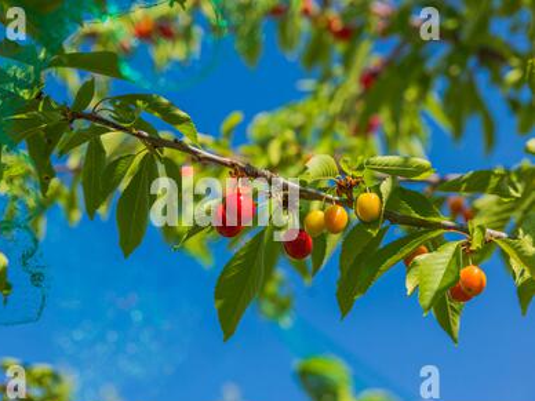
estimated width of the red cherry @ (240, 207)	2.0 cm
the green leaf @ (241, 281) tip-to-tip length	6.7 cm
